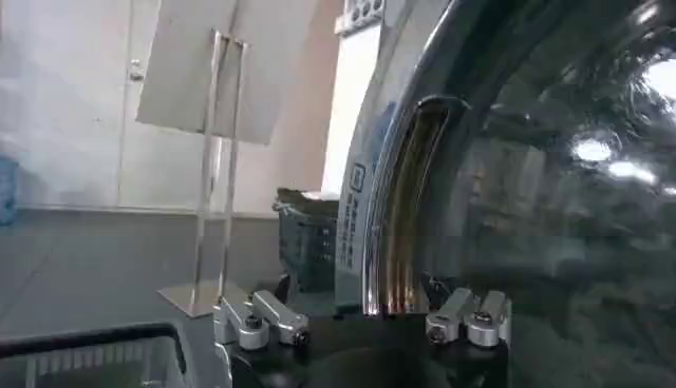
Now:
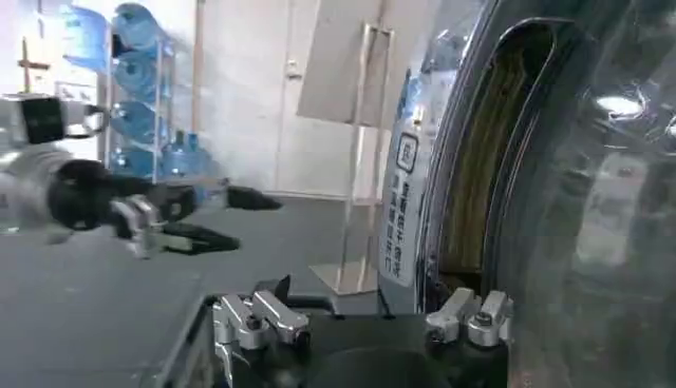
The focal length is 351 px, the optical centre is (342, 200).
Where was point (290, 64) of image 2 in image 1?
[134, 64]
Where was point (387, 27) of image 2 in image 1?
[239, 39]
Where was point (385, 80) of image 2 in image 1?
[238, 91]
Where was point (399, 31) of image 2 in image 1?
[253, 46]
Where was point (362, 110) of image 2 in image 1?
[215, 119]
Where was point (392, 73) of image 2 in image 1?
[245, 84]
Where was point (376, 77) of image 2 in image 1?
[229, 87]
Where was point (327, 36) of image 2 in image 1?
[173, 38]
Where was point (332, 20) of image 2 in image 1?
[177, 22]
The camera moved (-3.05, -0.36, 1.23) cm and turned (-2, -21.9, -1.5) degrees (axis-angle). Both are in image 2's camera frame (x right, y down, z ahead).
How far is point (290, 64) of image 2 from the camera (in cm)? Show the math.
Same point in image 1: (134, 64)
Lens distortion: small
Corrected for the turn = (134, 64) rotated by (2, 21.9, 1.5) degrees = (290, 65)
Disparity in y = 65 − 64 = 1 px, too small to triangulate
Depth by eye ≈ 329.7 cm
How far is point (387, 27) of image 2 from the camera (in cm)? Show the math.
Same point in image 1: (239, 39)
Lens distortion: small
Corrected for the turn = (239, 39) rotated by (2, 21.9, 1.5) degrees = (380, 29)
Disparity in x = 380 − 387 = -7 px, too small to triangulate
Depth by eye ≈ 134.1 cm
